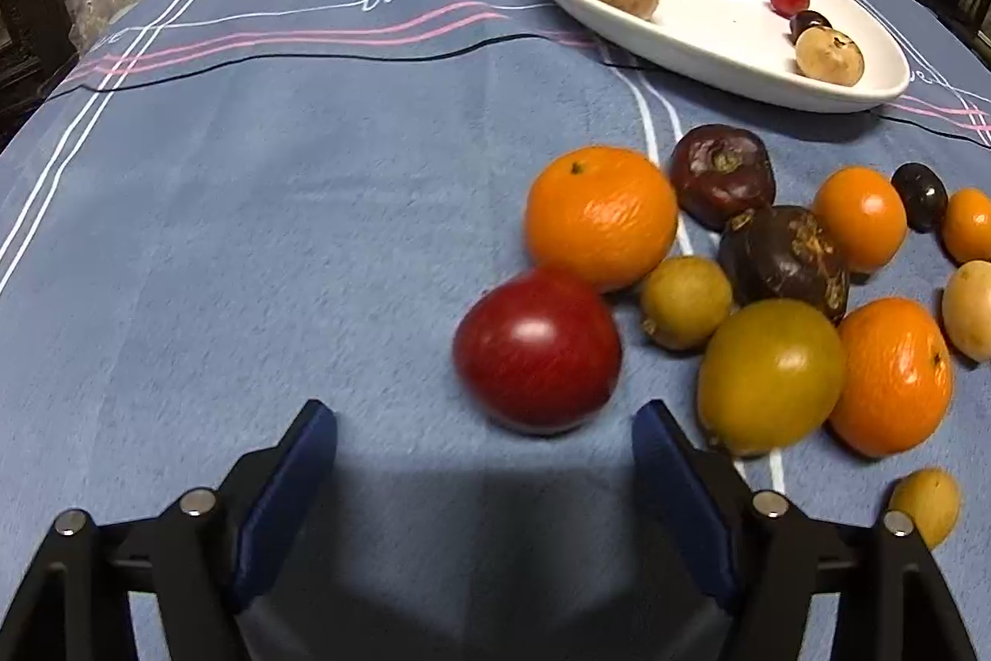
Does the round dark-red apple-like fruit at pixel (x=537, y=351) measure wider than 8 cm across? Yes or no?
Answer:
no
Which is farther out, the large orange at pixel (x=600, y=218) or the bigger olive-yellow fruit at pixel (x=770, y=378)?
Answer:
The large orange sits farther back.
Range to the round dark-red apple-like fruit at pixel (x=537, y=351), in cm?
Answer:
Looks like 9.9 cm.
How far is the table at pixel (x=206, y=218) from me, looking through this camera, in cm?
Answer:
Roughly 16.6 cm.
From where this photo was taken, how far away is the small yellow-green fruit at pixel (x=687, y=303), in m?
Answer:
The camera is 0.117 m from the small yellow-green fruit at pixel (x=687, y=303).
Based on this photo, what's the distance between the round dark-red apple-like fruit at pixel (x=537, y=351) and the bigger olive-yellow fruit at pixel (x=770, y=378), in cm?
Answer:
5.5 cm
